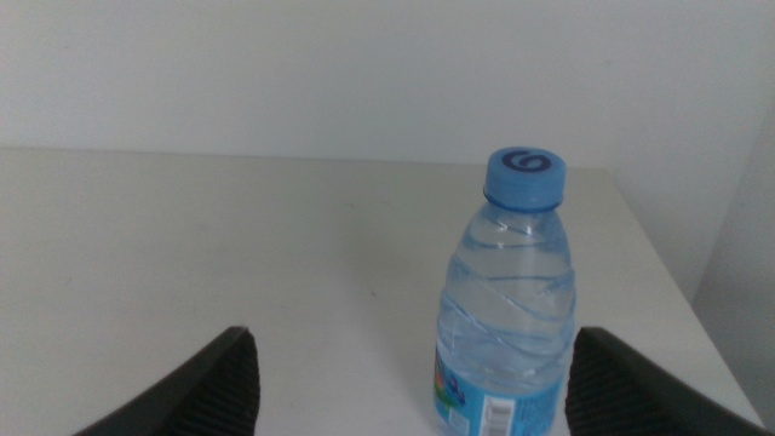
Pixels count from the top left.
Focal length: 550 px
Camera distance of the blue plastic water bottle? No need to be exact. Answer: 23 centimetres.
